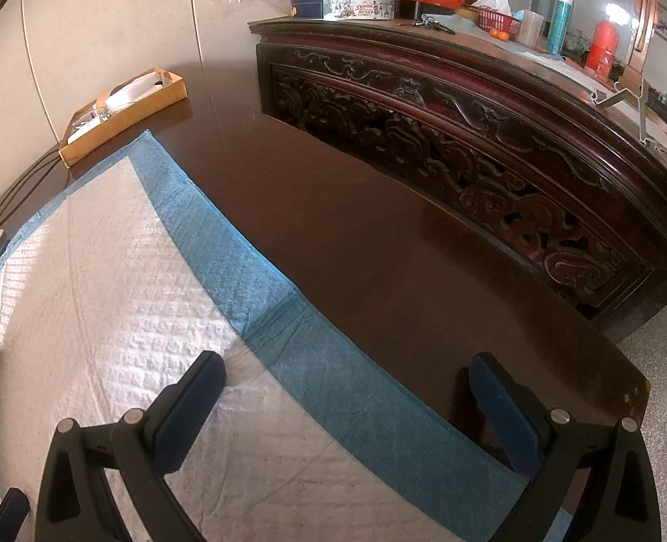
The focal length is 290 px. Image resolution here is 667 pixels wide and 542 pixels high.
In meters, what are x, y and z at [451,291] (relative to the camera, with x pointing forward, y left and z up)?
(0.133, -0.057, -0.010)

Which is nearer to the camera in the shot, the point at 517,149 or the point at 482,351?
the point at 482,351

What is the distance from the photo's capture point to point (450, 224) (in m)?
0.159

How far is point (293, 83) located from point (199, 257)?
1.860 feet

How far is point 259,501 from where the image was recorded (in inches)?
3.18

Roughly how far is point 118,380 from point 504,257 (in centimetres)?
21.5

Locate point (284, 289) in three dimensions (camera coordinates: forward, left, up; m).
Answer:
(0.136, 0.023, -0.009)

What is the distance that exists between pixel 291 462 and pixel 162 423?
0.051 m

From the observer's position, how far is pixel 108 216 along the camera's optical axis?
177 millimetres

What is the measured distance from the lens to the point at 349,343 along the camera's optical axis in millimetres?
119

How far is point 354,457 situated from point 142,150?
31.4 cm

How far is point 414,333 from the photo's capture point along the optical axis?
12.1 cm

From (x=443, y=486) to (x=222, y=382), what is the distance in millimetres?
97

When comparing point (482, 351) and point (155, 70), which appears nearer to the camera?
point (482, 351)

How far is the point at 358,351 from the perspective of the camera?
0.117 meters

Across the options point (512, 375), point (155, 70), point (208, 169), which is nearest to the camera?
point (512, 375)

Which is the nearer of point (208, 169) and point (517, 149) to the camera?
point (208, 169)

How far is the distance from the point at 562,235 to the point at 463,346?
1.026 ft

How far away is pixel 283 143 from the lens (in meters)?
0.217

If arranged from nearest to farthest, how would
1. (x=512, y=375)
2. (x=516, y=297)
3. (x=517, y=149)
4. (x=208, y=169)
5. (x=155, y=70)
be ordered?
(x=512, y=375) → (x=516, y=297) → (x=208, y=169) → (x=517, y=149) → (x=155, y=70)

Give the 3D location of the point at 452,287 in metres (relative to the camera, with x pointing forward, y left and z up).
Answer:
(0.134, -0.058, -0.008)

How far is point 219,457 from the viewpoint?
90 millimetres

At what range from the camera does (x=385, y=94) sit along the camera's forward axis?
1.311ft
